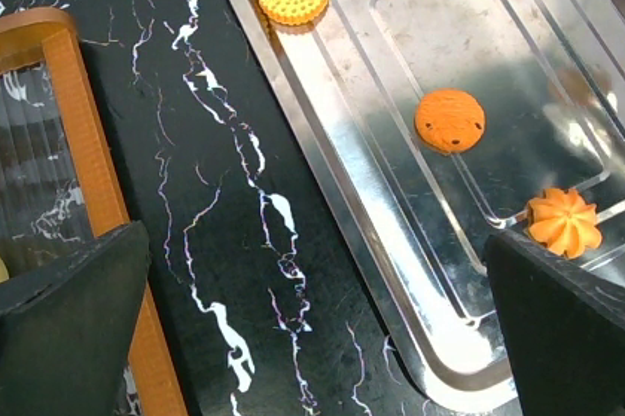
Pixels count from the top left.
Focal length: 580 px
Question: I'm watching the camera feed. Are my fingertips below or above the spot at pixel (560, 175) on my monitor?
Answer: The fingertips appear below the spot at pixel (560, 175) in the image.

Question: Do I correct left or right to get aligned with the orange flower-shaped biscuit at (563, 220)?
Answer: Hmm, right.

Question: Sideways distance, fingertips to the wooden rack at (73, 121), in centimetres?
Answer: Just about 14.9 centimetres left.

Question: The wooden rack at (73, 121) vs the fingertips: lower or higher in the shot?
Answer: In the shot, the wooden rack at (73, 121) appears higher than the fingertips.

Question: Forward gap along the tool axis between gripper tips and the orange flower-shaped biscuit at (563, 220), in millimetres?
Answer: About 117 millimetres along the axis.

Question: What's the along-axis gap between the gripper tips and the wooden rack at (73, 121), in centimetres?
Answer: Approx. 16.1 centimetres.

